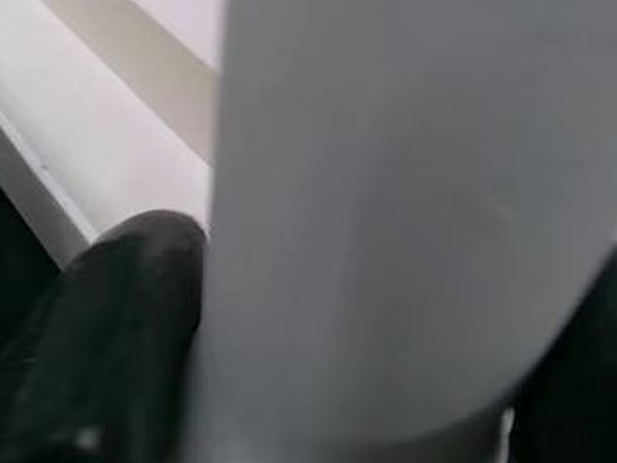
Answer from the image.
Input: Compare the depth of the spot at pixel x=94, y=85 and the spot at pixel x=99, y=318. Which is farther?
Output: The spot at pixel x=94, y=85.
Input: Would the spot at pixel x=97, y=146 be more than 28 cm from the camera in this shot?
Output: No.
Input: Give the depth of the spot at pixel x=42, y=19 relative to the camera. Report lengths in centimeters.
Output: 21 cm.
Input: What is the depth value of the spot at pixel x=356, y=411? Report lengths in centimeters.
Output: 6 cm.
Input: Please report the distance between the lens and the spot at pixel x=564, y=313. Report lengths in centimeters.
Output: 6 cm.
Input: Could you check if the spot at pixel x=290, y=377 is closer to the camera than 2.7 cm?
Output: No.
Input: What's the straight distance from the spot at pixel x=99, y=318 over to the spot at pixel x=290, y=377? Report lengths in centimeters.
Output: 2 cm.
